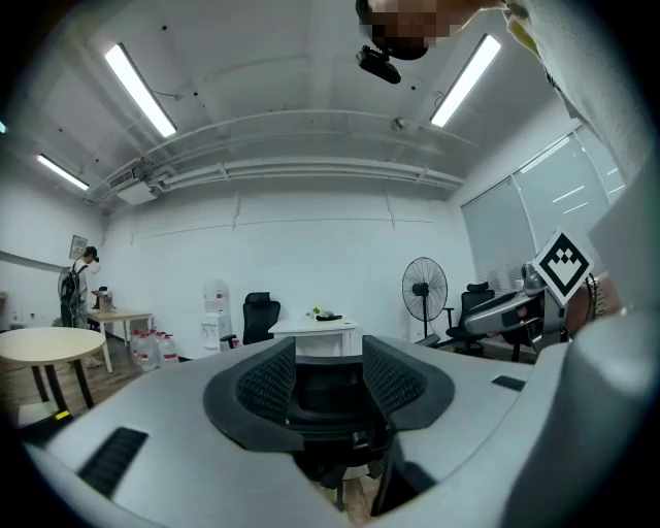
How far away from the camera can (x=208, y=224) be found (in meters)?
2.203

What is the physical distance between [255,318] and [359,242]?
6.095 feet

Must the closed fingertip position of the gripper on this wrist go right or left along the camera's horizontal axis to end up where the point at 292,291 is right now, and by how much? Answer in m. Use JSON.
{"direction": "left", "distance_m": 0.558}

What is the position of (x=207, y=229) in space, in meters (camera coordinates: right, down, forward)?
(-2.062, -0.545, 2.185)

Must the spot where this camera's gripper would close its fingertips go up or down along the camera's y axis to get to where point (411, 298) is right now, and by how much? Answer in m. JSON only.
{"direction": "down", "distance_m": 0.446}

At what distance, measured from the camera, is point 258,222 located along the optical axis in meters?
2.301

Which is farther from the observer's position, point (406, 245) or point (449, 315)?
point (406, 245)

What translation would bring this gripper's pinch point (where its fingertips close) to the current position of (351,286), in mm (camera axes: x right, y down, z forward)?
(276, 297, 2127)

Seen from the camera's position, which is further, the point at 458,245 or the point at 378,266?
the point at 458,245

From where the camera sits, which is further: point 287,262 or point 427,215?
point 427,215

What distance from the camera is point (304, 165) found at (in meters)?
2.034

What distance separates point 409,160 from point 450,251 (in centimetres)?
198.5

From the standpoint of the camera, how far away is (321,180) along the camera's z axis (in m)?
2.593

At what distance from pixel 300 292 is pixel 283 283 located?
0.926ft

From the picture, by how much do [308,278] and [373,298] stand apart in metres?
0.994

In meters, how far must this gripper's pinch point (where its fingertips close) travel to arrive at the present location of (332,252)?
2.217

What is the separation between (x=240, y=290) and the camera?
205.8 centimetres

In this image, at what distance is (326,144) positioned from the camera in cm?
250.7

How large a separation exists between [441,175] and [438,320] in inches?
99.15

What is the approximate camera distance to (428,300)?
193.9 cm

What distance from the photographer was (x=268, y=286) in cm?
211.3

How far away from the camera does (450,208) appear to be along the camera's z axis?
2.761 metres

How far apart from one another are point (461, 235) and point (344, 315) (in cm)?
271.0

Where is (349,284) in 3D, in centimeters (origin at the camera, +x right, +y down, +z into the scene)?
(25.4, 32.0, 224.0)

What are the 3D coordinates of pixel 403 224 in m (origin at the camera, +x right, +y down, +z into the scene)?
(1.267, -0.665, 2.568)
